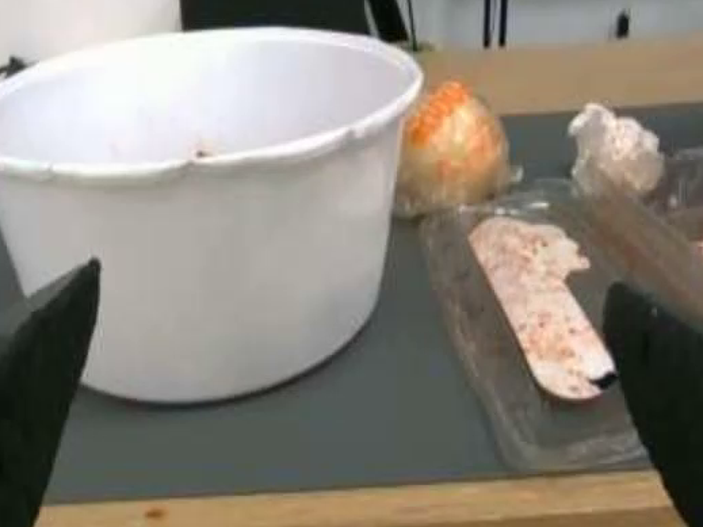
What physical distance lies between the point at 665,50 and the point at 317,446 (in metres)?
0.683

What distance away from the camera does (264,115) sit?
1.373ft

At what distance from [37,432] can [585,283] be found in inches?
11.40

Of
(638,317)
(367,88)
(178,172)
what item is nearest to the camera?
(638,317)

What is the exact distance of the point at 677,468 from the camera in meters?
0.107

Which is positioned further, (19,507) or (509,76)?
(509,76)

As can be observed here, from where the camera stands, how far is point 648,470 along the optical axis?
25.6 centimetres

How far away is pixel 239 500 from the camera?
0.246 meters

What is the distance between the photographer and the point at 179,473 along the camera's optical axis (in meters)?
0.256

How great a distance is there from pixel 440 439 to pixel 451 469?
0.050 feet

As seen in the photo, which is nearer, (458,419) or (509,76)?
(458,419)

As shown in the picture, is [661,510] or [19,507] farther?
[661,510]

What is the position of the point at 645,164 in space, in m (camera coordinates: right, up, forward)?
(0.183, 0.046, 0.430)

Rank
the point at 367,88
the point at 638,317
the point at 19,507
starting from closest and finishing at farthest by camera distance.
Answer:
the point at 19,507 < the point at 638,317 < the point at 367,88

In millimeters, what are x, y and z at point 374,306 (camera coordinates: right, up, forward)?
(11, -17, 342)

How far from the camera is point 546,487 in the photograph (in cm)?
25.1

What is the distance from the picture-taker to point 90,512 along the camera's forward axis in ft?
0.787

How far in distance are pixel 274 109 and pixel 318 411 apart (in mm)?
182

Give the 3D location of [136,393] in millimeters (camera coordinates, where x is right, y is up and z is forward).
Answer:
(-94, -42, 278)

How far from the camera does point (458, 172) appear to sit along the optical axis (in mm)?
419

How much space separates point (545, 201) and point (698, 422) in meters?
0.325

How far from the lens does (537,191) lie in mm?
429

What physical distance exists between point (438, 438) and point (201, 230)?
11.4 cm
